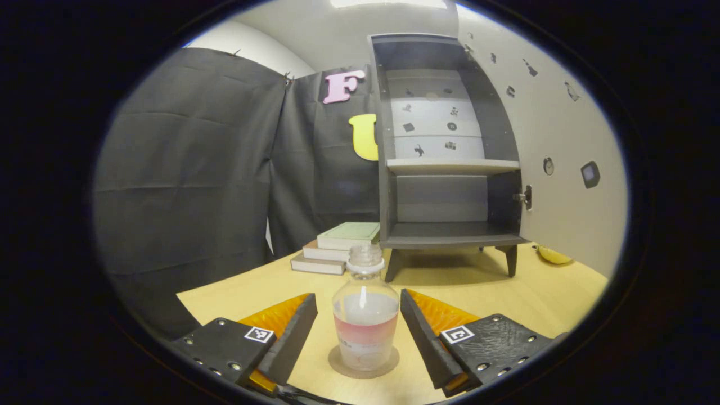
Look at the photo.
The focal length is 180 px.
Kindly provide the distance between the bottle at x=365, y=320 and the spot at pixel x=221, y=179. Answer in a sentence.
The distance is about 97.3 cm.
Tell me whether the spot at pixel x=462, y=115 is closer to the camera than the bottle at x=365, y=320. Answer yes or no.
No
camera to the spot at pixel x=221, y=179 distance pls
Tell me briefly.
Looks like 73.1 cm.
Let me know the depth of the spot at pixel x=270, y=127. Tell me briefly.
Maybe 104.2 cm.
I need to know if the spot at pixel x=342, y=156 is closer than 200 cm to the camera. Answer yes or no.
Yes
Which one's nearer, the spot at pixel x=509, y=190 or the spot at pixel x=414, y=93? Answer in a sentence.
The spot at pixel x=509, y=190 is nearer.
